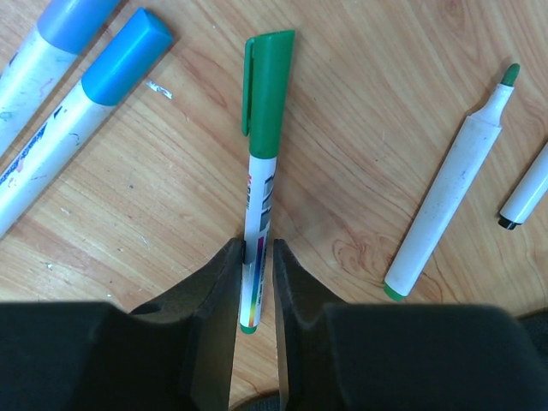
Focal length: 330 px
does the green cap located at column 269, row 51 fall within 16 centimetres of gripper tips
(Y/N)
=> Y
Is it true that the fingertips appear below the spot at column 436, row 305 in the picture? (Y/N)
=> N
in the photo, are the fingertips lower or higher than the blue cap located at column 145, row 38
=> lower
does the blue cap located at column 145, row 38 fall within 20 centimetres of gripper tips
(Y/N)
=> Y
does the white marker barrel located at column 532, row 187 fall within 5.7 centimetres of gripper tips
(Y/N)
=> N
